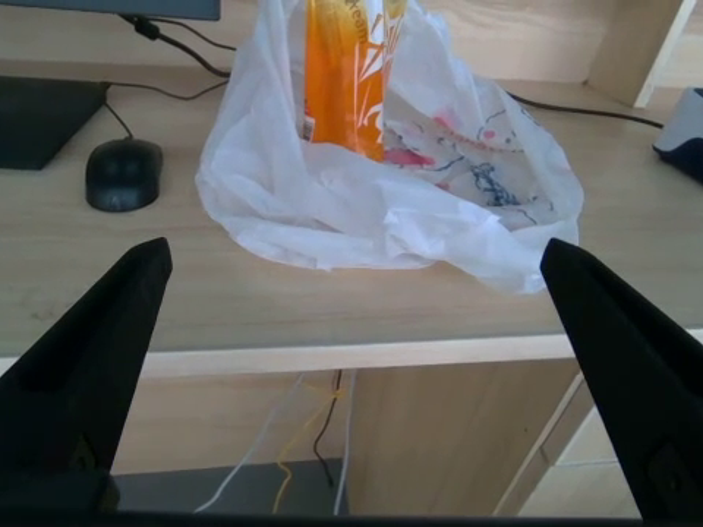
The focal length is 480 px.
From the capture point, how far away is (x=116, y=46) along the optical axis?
574 millimetres

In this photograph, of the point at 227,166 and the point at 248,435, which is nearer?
the point at 227,166

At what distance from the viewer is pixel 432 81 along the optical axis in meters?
0.456

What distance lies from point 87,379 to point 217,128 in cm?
31.0

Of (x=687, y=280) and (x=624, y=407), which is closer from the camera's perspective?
(x=624, y=407)

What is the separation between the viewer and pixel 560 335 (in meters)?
0.280

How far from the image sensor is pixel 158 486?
3.481 feet

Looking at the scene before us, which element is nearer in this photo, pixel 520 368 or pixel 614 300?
pixel 614 300

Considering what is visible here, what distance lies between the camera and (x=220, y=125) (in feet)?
1.183

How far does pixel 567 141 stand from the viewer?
533mm

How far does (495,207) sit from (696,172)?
0.250 m

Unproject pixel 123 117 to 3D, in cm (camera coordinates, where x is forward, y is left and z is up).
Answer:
(46.9, 22.5, 14.4)

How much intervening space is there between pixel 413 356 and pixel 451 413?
305 millimetres

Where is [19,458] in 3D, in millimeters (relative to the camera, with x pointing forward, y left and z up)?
(65, 47, -28)

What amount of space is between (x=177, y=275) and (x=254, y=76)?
0.163 m

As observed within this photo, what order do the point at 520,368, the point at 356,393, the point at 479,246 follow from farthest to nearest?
the point at 356,393
the point at 520,368
the point at 479,246

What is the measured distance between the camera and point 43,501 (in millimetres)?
60

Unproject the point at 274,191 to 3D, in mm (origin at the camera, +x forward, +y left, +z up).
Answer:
(316, 50, 47)

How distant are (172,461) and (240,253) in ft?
3.152

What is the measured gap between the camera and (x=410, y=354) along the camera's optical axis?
26.6cm

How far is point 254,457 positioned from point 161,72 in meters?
0.851

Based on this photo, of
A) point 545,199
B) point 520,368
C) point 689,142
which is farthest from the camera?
point 689,142

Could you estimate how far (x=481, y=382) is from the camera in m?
0.473
